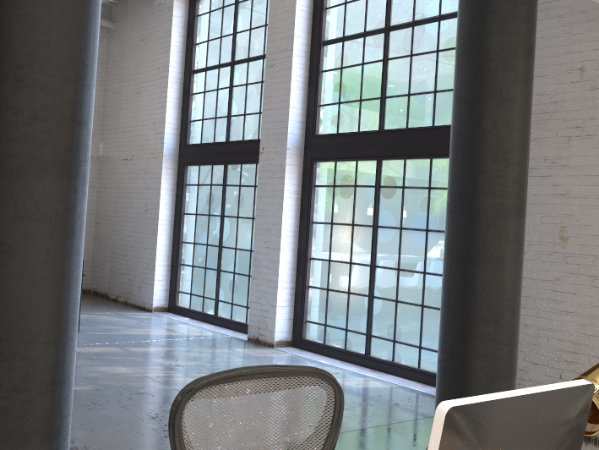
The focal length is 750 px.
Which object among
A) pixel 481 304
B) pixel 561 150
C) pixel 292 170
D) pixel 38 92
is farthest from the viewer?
pixel 292 170

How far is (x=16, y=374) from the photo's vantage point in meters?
2.91

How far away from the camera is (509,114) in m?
4.80

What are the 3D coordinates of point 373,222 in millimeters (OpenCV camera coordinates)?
(794, -33, 7984)

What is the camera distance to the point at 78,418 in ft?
17.8

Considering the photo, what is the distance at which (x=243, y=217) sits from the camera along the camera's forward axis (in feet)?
32.6

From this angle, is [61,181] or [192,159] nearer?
[61,181]

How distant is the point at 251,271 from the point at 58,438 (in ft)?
22.0

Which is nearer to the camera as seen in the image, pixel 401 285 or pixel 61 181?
pixel 61 181

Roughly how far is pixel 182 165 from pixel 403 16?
4616 mm

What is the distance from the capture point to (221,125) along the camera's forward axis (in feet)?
34.4

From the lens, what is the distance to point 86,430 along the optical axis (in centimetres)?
512

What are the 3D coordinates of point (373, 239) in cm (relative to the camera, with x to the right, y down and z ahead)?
(78, 16, 798)

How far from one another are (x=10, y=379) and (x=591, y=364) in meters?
4.34

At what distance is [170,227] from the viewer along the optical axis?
11257mm

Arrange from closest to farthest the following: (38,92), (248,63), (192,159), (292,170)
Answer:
(38,92), (292,170), (248,63), (192,159)

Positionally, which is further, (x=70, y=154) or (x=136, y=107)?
(x=136, y=107)

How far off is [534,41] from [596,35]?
112cm

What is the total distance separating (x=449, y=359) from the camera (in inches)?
194

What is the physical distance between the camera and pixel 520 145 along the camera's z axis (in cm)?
484

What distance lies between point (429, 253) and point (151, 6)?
22.0 feet

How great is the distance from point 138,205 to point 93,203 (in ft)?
5.35

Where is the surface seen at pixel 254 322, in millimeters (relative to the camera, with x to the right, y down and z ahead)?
(-540, 1176, 9104)
